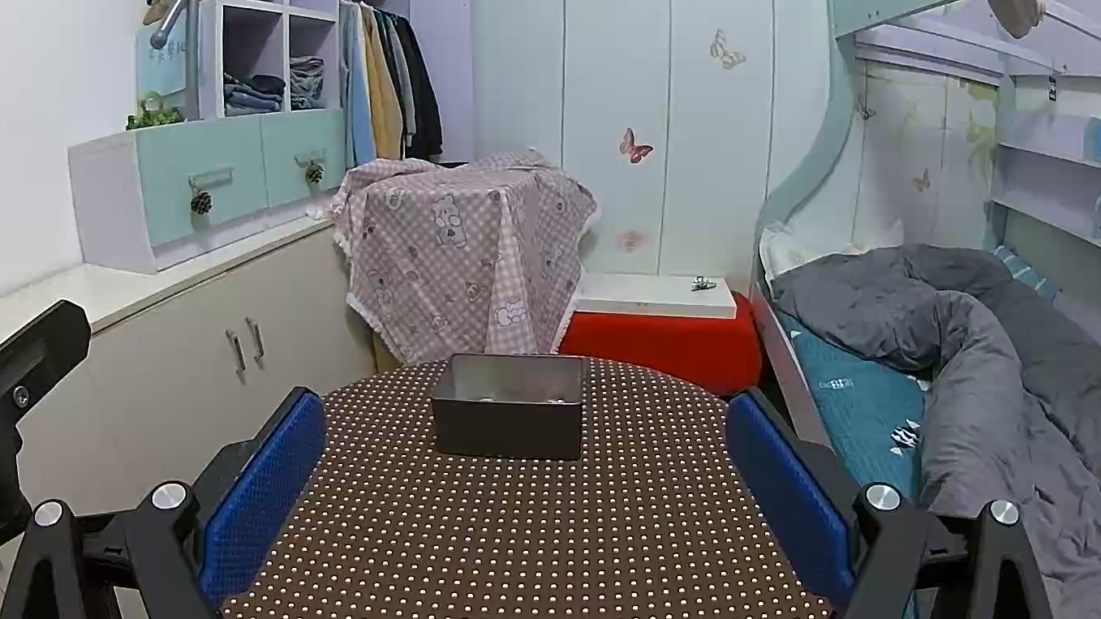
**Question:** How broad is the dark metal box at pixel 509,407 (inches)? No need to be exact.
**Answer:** Roughly 5 inches.

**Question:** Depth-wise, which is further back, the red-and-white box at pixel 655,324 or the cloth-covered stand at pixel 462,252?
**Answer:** The red-and-white box.

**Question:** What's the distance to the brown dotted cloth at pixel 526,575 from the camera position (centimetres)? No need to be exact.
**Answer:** Roughly 32 centimetres.

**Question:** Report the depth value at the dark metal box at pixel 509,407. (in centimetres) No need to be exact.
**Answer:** Roughly 44 centimetres.

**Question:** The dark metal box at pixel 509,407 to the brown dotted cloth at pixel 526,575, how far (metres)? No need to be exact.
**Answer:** Roughly 0.16 metres.

